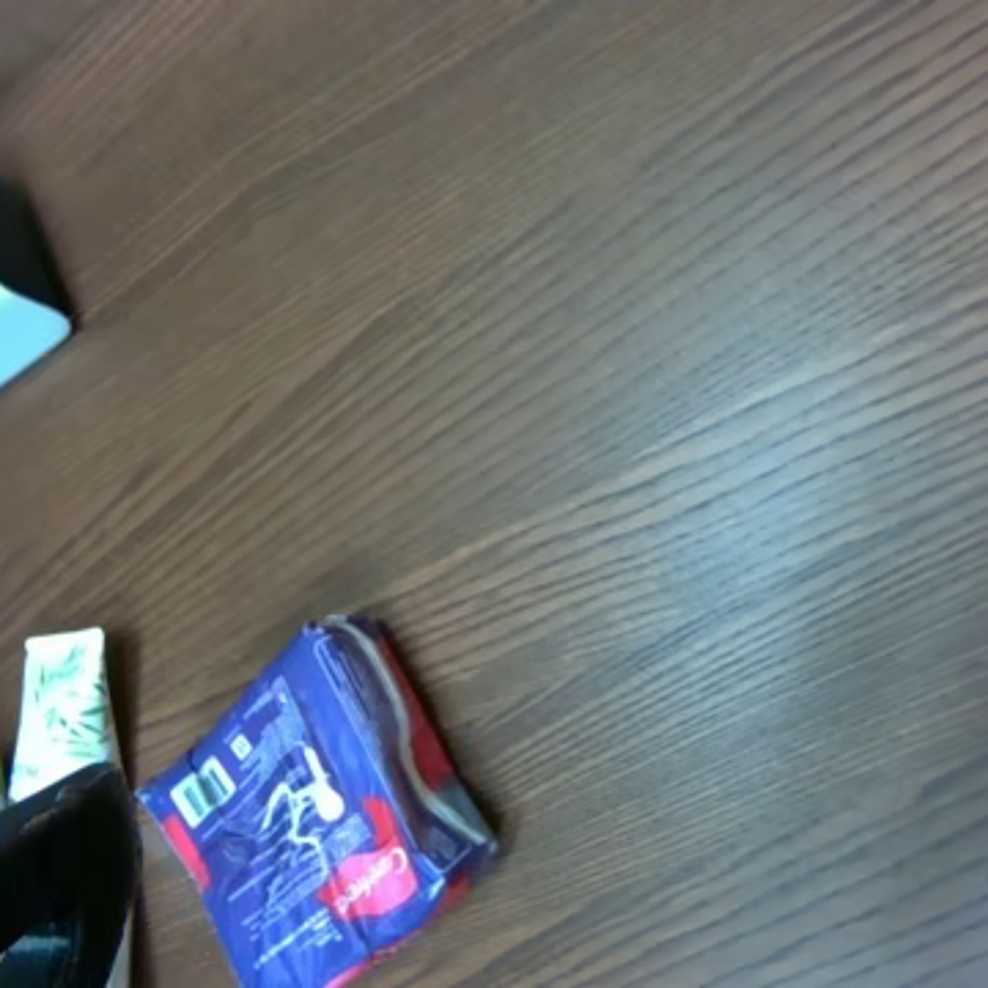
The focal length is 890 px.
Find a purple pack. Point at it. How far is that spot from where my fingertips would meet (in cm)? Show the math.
Where the fingertips would meet: at (558, 817), depth ~ 9.5 cm
Purple pack: at (322, 821), depth ~ 35.8 cm
Ahead = object depth - fingertip depth = 35.8 - 9.5 = 26.3 cm
Right of the fingertips ~ -9.5 cm
Down from the fingertips ~ 9.9 cm
Straight-line distance = sqrt(ahead**2 + right**2 + down**2) = sqrt(26.3**2 + (-9.5)**2 + 9.9**2) = 29.7 cm
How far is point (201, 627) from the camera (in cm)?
45.8
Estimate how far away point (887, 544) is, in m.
0.350
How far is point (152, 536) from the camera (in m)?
0.472
